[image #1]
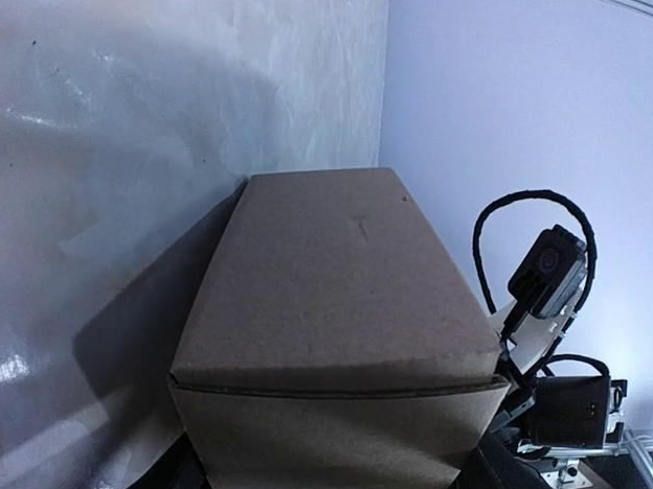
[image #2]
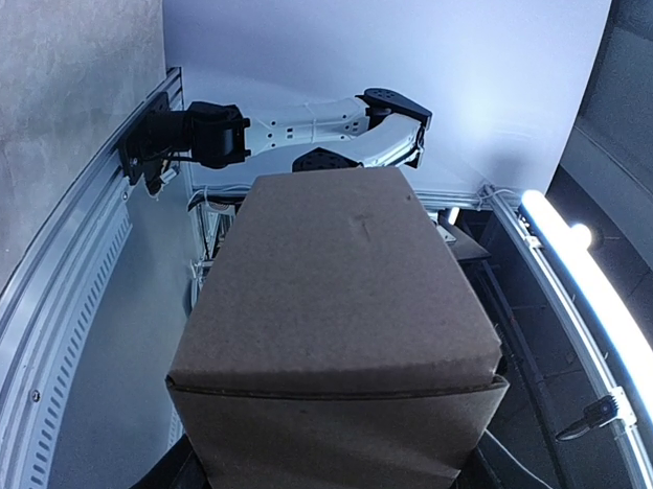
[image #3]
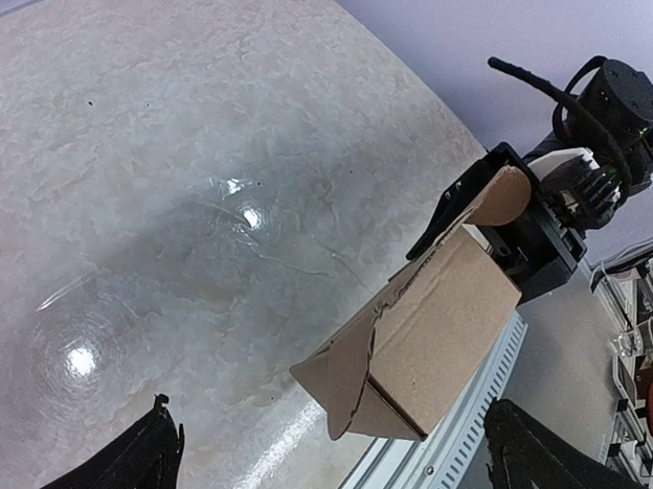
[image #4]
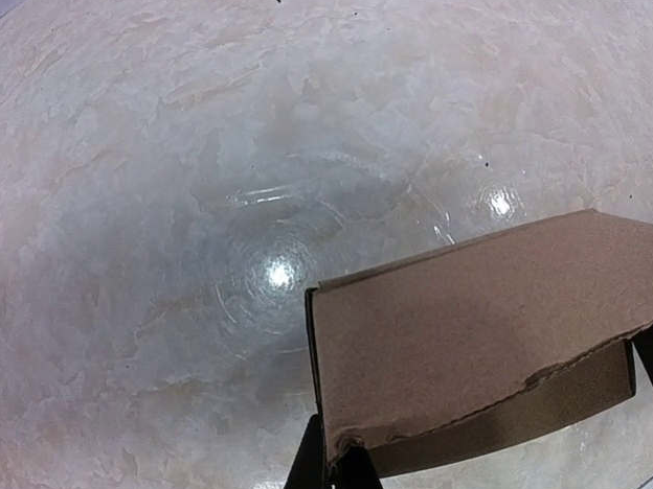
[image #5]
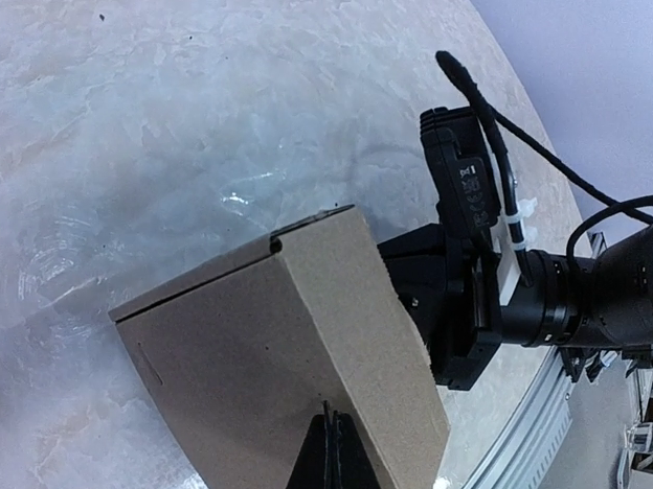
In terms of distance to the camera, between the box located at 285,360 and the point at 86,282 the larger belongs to the point at 86,282.
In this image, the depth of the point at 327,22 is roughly 287 millimeters.
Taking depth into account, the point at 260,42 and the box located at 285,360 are 238 millimeters apart.
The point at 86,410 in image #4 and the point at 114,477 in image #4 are 49 millimeters apart.
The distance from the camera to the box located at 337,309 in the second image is 68 millimeters.
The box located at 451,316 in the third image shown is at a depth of 174 millimeters.
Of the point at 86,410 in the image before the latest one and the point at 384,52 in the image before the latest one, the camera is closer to the point at 86,410 in the image before the latest one.
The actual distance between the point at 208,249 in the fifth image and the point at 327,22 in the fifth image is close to 228 millimeters.
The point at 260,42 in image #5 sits 246 millimeters from the camera.
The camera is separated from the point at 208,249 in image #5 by 199 millimeters.
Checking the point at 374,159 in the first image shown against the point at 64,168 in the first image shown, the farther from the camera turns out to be the point at 374,159 in the first image shown.
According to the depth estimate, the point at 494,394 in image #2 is 59 millimeters from the camera.
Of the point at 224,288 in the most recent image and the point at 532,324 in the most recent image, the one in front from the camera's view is the point at 224,288 in the most recent image.
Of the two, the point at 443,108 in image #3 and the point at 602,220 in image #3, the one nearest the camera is the point at 602,220 in image #3.
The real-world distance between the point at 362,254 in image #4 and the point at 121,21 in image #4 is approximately 313 millimeters.
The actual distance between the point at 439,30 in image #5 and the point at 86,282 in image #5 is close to 444 millimeters.
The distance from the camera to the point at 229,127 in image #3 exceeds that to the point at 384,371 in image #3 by 237 millimeters.
